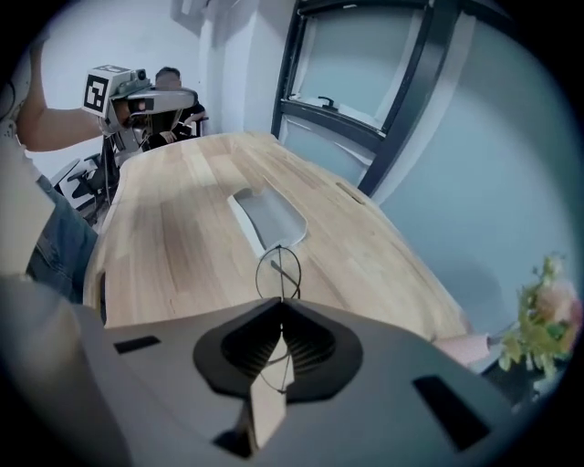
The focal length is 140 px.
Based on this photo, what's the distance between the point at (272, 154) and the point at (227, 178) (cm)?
24.0

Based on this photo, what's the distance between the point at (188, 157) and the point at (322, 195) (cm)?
50.1

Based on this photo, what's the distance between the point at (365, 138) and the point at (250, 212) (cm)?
67.6

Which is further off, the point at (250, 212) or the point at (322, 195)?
point at (322, 195)

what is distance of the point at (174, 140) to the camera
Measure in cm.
79.8

